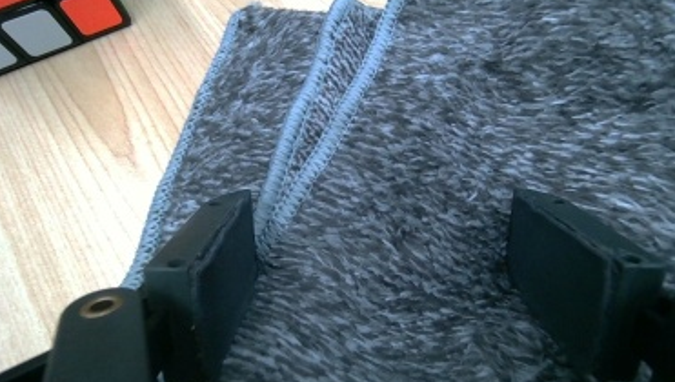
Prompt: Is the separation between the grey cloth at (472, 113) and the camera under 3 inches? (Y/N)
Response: N.

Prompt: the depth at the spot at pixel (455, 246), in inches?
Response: Roughly 3.7 inches.

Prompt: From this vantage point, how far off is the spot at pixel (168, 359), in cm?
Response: Roughly 6.7 centimeters.

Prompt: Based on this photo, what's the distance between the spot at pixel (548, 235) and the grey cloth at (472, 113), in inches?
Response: Roughly 1.7 inches.

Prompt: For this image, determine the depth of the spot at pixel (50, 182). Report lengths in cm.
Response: Roughly 12.2 centimeters.

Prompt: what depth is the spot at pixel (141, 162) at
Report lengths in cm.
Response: Roughly 12.3 centimeters.

